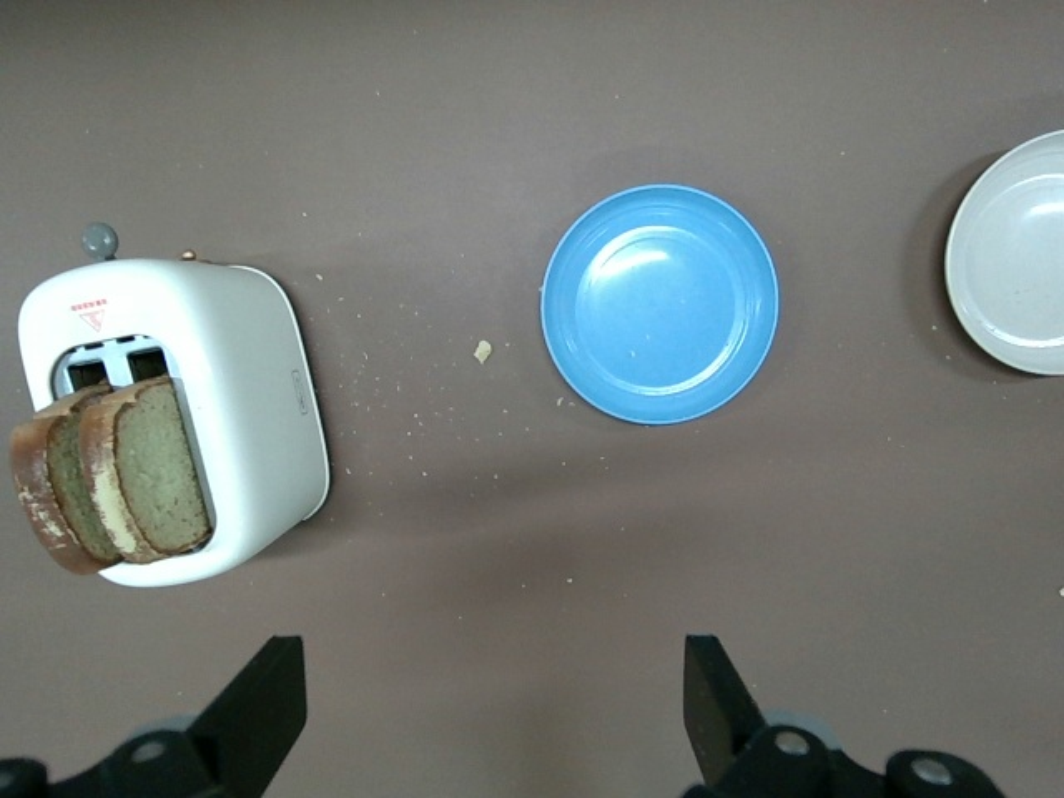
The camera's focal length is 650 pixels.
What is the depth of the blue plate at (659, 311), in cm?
54.3
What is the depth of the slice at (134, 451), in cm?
39.2
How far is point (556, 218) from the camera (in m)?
0.55
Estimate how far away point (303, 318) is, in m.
0.57
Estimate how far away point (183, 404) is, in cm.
42.1
